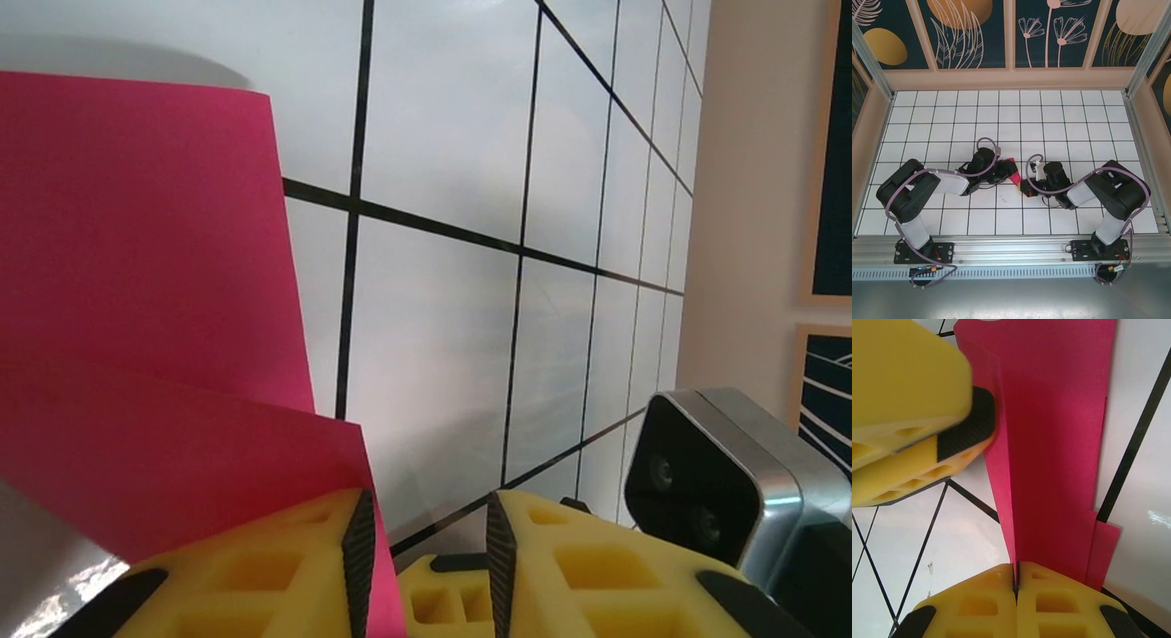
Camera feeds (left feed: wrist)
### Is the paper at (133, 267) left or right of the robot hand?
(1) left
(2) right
(1)

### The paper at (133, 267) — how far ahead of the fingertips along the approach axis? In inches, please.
0.4in

